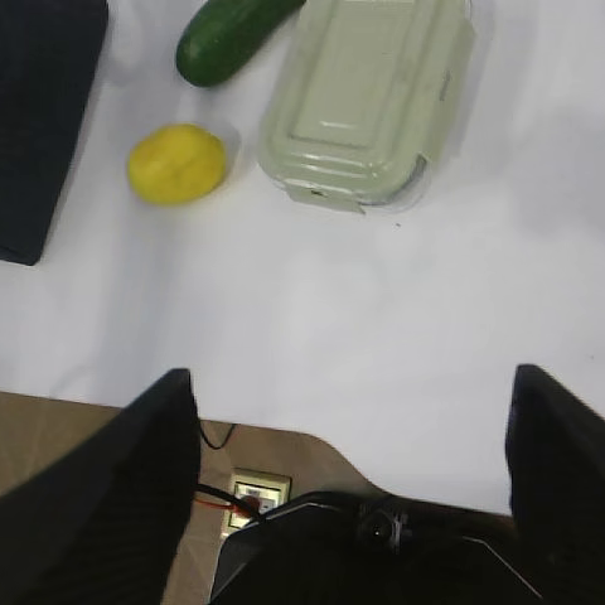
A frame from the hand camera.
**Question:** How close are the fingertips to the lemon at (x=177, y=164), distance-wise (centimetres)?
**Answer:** 31 centimetres

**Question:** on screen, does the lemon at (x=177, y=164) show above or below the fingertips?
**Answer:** above

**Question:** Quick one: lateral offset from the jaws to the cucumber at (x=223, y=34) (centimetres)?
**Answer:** left 8 centimetres

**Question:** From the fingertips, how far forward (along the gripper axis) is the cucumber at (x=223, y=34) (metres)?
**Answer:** 0.36 metres

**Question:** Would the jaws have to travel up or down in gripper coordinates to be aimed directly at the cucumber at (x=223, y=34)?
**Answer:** up

